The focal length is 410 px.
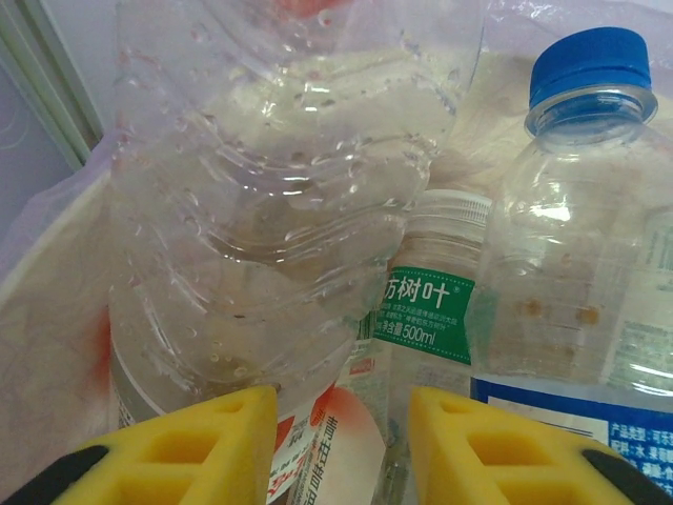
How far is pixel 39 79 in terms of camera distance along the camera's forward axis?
0.338 metres

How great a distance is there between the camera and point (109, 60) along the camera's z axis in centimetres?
33.7

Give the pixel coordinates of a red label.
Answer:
(351, 442)

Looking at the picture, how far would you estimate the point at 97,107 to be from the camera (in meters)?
0.384

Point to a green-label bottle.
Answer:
(431, 305)

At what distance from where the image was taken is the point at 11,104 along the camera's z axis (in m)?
0.333

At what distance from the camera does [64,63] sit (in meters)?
0.340

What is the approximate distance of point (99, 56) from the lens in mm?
334

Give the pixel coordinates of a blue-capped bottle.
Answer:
(589, 210)
